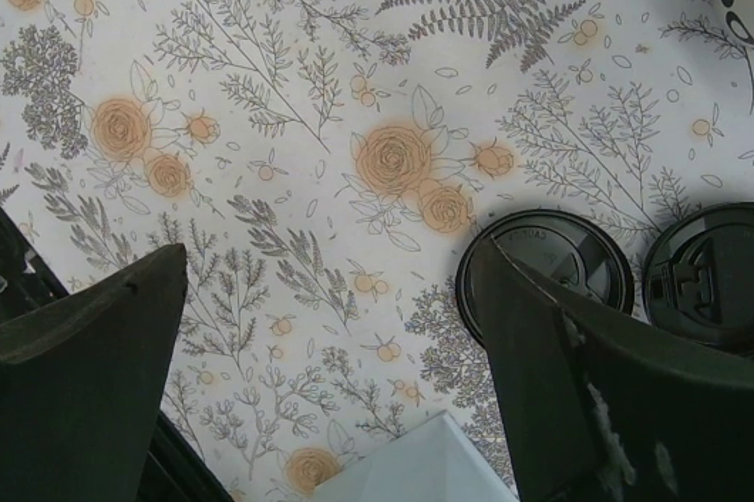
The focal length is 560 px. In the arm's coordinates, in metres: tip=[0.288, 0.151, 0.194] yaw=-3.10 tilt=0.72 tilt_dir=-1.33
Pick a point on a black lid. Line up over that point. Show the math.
Black lid: at (719, 268)
Where the gripper would land: (387, 168)
Error right in the picture ≈ 0.178 m
Error up in the picture ≈ -0.049 m
Picture right, in the arm's axes = (cos(yaw), sin(yaw)) = (cos(-3.10), sin(-3.10)) = (-0.999, -0.042)
Picture up, in the arm's axes = (-sin(yaw), cos(yaw)) = (0.042, -0.999)
Move = error right × picture right + error up × picture up = 0.178 × (-0.999, -0.042) + (-0.049) × (0.042, -0.999) = (-0.180, 0.041) m
Target = tip + move = (0.288, 0.151) + (-0.180, 0.041) = (0.108, 0.192) m
Length of the move = √((-0.180)² + 0.041²) = 0.185 m
Lined up already (within 0.02 m)? 0.185 ≥ 0.02, so no
